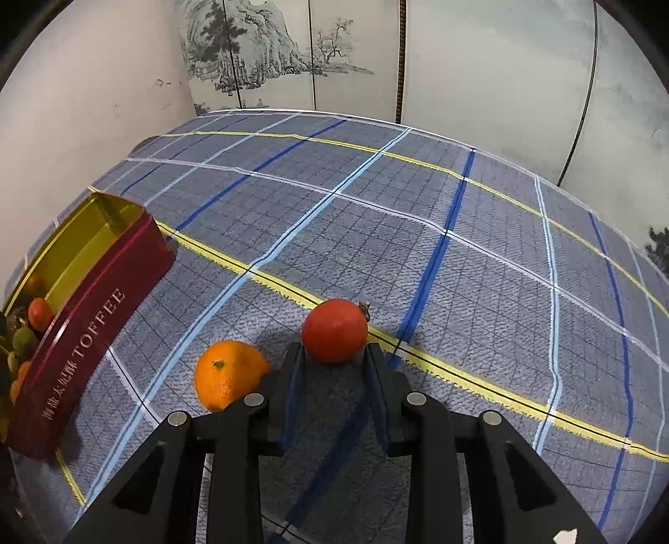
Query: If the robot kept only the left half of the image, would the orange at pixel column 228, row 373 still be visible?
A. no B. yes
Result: B
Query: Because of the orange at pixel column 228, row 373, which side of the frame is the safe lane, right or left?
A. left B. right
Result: B
